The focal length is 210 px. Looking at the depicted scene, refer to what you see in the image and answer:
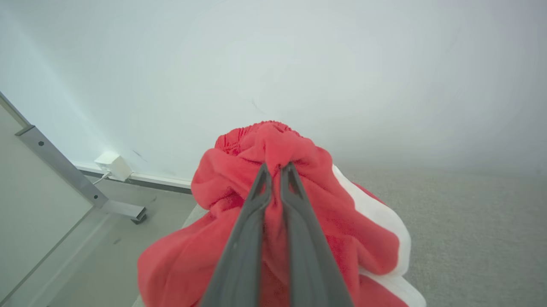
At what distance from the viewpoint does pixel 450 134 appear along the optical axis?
0.347m

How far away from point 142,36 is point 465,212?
23.20 inches

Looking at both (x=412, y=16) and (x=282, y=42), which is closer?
(x=412, y=16)

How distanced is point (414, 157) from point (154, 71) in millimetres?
570

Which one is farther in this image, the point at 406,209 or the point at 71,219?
the point at 71,219

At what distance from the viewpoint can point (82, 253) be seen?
606mm

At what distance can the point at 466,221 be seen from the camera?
0.203m

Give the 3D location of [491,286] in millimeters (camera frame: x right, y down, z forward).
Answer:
(175, 101, 156)

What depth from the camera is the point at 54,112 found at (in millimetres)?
640

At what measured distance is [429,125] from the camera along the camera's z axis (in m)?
0.348

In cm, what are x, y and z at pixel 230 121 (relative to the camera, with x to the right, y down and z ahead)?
(-10.1, -9.4, 46.8)

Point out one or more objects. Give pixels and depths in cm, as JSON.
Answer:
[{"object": "grey metal frame bar", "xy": [64, 166], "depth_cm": 59.0}, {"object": "small white box", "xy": [113, 165], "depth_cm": 71.0}]

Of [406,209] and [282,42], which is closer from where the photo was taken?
[406,209]

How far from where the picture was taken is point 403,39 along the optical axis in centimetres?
28.7

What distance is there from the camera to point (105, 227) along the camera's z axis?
0.669 m

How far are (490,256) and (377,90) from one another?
0.863 feet

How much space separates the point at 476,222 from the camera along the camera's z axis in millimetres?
201

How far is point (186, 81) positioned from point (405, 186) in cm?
44.5
